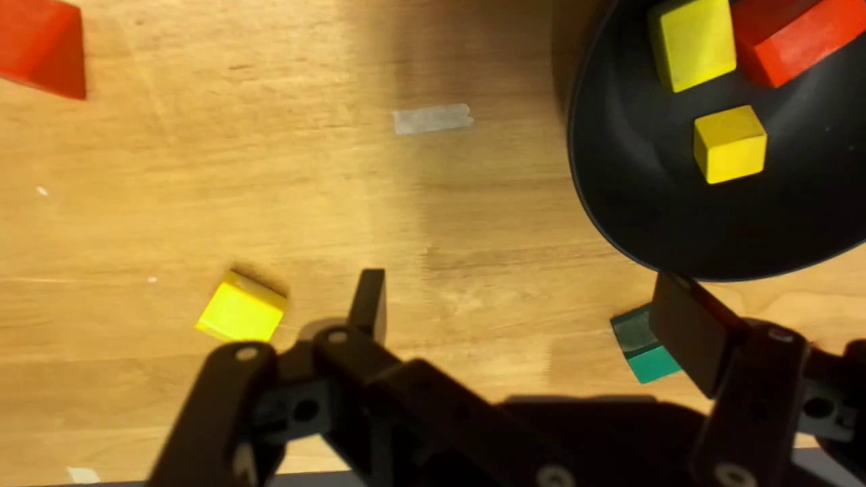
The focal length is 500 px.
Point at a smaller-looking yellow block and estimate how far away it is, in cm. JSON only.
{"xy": [241, 315], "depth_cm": 29.4}
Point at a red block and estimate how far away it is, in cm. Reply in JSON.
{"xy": [789, 31], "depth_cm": 20.6}
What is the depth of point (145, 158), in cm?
27.3
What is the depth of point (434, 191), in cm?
28.5
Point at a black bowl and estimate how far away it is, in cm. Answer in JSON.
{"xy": [749, 227], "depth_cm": 25.4}
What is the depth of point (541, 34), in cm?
23.9
